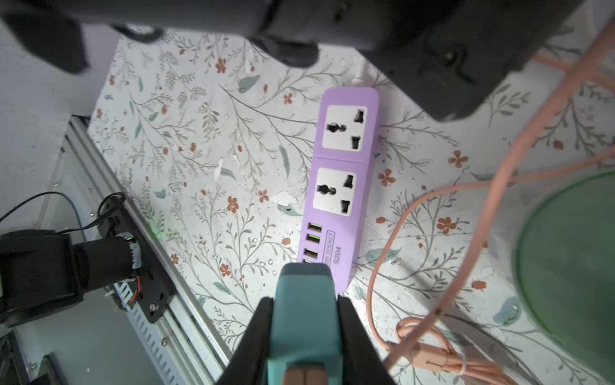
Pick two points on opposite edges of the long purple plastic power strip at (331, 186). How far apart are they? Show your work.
Actual size ≈ 5.4 cm
Endpoints: (308, 183), (368, 193)
Apparent size = √((368 - 308)² + (193 - 183)²) = 61 px
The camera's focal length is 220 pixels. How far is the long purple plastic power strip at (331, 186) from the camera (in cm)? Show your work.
Depth = focal length × actual size / apparent size = 220 × 5.4 / 61 = 19.5 cm
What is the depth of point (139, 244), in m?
0.325
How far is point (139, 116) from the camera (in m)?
0.342
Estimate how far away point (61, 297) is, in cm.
23.0
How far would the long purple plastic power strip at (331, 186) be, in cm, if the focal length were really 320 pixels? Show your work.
Depth = focal length × actual size / apparent size = 320 × 5.4 / 61 = 28.3 cm
